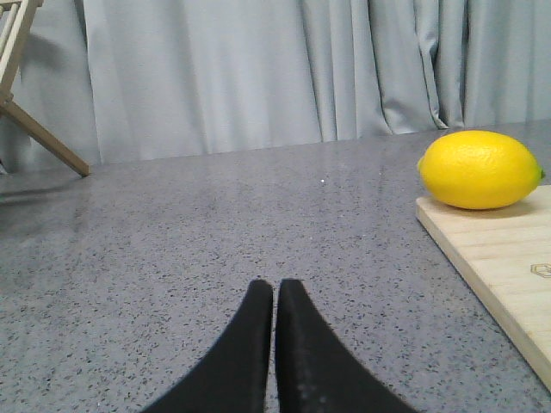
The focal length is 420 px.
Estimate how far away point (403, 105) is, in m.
0.68
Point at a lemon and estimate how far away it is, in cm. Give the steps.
Pixel: (471, 169)
Edge pixels: (480, 131), (480, 208)
Span in pixels = 208 - 131 = 77 px
Actual span ≈ 6.2 cm
Depth = focal length * actual span / span in pixels = 420 * 6.2 / 77 = 33.8 cm
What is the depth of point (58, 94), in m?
0.68
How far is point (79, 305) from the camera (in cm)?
31.6
